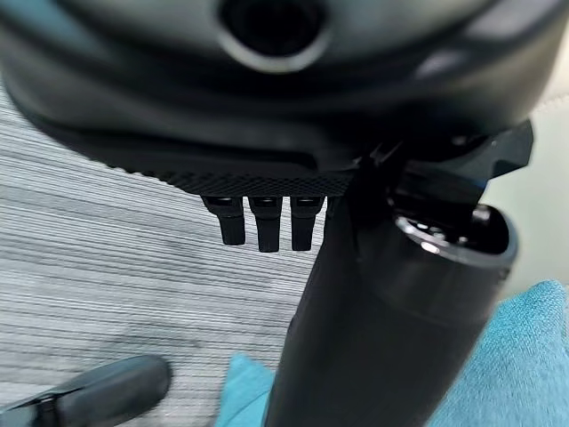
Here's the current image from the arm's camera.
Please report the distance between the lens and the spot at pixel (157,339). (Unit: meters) Looks like 0.482 meters.
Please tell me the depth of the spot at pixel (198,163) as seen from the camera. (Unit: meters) Approximately 0.067 meters.
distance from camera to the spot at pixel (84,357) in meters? About 0.442 meters.
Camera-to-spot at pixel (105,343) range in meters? About 0.456 meters.
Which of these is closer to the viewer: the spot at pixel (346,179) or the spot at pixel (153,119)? the spot at pixel (153,119)
